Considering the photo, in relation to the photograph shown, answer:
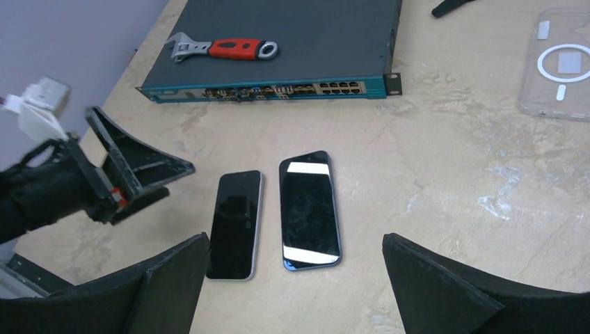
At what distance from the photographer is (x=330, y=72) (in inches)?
16.00

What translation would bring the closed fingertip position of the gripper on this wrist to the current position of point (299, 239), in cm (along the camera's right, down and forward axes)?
(0.0, 5.5, 21.2)

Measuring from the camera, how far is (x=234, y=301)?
1.191 ft

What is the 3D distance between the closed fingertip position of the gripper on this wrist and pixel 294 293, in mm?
224

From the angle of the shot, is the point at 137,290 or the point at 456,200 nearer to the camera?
the point at 137,290

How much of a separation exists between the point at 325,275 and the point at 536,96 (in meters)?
0.314

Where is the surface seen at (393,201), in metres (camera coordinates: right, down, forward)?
(0.106, 0.035, 0.347)

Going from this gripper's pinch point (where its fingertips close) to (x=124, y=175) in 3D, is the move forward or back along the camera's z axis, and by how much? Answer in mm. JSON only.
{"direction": "forward", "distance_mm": 152}

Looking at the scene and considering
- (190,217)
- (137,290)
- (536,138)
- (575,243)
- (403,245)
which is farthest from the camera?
(190,217)

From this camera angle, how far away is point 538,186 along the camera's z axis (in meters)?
0.301

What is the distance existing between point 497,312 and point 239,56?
0.484 meters

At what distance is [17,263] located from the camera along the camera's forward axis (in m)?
0.537

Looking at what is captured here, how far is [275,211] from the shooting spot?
39.5 centimetres

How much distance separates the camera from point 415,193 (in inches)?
13.46

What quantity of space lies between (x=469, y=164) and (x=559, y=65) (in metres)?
0.159

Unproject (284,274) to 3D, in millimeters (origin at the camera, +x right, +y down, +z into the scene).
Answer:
(-19, 121, 355)

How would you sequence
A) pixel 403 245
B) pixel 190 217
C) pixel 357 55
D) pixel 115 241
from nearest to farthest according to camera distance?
1. pixel 403 245
2. pixel 357 55
3. pixel 190 217
4. pixel 115 241

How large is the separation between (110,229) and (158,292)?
18.95 inches

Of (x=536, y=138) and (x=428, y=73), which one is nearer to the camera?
(x=536, y=138)

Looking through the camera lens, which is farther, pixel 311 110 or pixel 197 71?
pixel 197 71

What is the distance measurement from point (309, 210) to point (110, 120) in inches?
9.34

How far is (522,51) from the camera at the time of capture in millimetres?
368

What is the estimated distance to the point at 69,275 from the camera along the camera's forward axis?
18.82 inches

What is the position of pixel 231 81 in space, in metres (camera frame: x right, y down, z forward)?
(-0.109, -0.140, 0.472)

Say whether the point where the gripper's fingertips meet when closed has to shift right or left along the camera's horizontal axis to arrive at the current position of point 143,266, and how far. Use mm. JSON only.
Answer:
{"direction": "left", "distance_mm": 48}

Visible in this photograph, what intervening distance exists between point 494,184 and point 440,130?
86mm

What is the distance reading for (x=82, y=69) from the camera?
2.091 feet
